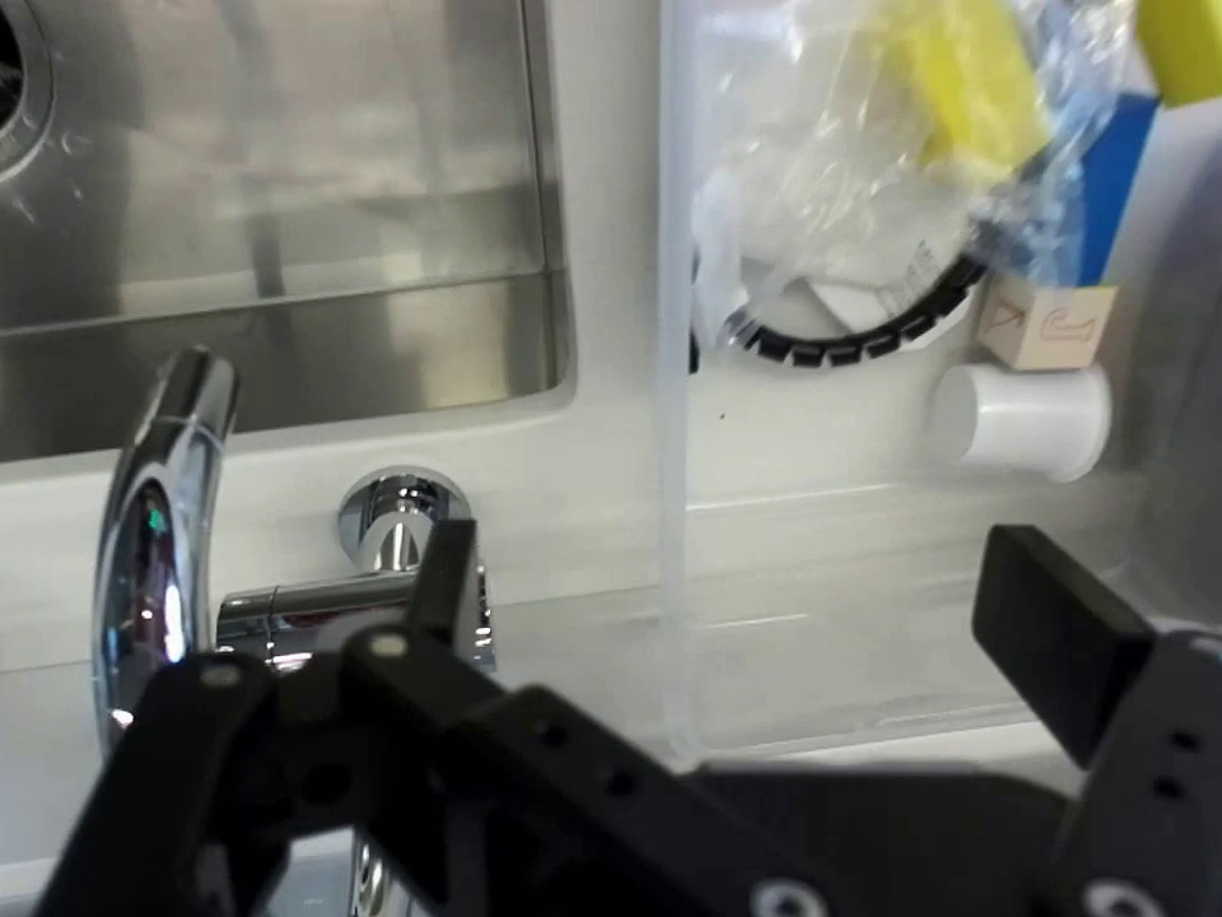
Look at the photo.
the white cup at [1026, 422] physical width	3.7 cm
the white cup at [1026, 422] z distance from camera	35.2 cm
